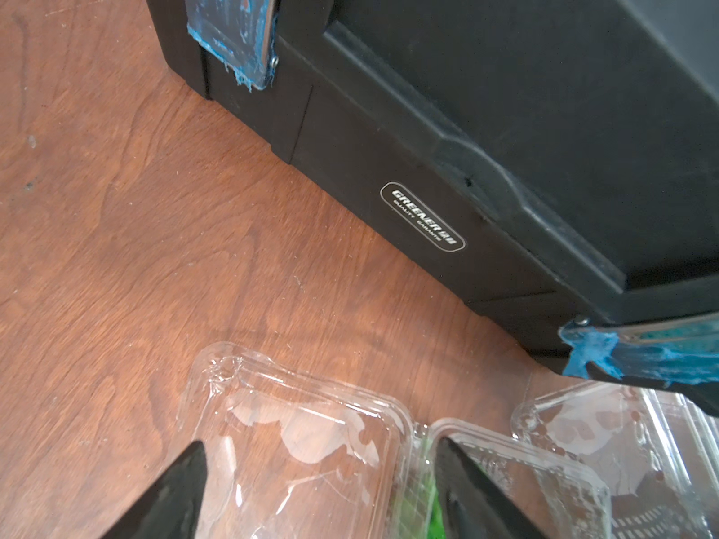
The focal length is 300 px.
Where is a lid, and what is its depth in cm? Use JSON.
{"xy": [308, 442], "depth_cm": 19.3}
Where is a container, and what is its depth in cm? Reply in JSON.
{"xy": [664, 455], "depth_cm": 27.0}
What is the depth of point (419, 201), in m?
0.168
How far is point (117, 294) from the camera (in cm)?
18.0
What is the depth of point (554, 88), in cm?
9.5
